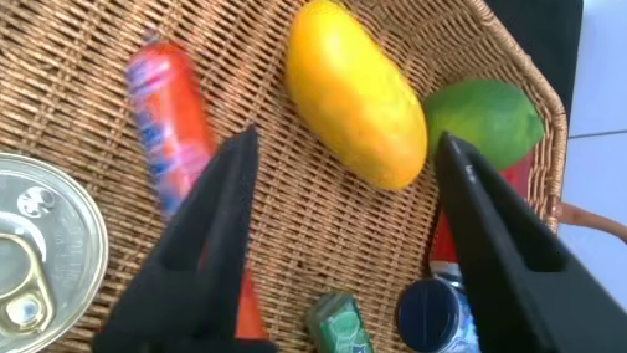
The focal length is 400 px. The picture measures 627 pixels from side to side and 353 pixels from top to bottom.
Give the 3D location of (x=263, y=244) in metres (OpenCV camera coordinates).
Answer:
(-0.028, 0.038, 0.227)

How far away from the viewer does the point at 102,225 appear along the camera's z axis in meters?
0.143

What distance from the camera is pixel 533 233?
95mm

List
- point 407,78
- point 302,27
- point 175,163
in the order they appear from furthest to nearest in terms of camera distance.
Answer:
point 407,78, point 302,27, point 175,163

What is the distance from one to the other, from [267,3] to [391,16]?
10.3 cm

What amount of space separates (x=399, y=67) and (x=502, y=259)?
0.784ft

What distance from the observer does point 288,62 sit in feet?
0.722

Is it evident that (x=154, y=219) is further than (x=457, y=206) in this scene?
Yes

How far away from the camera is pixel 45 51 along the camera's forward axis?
168mm

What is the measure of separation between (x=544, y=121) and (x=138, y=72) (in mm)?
322

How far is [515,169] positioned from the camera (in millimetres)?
300

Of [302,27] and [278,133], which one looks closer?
[302,27]

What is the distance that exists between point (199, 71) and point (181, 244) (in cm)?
13.5

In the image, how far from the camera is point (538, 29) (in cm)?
46.9

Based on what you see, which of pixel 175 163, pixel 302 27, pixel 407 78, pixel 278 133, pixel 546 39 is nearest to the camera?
pixel 175 163

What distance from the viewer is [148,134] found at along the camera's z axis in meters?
0.177

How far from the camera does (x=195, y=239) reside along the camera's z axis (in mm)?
99

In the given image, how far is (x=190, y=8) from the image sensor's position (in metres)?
0.206

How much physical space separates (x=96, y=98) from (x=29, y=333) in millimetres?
98

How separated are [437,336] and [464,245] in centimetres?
18.0

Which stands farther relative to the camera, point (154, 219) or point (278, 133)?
point (278, 133)

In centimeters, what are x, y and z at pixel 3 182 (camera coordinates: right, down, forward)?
(-9.8, 0.2, 12.7)

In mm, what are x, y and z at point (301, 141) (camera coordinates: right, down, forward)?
(-8, -22, 246)
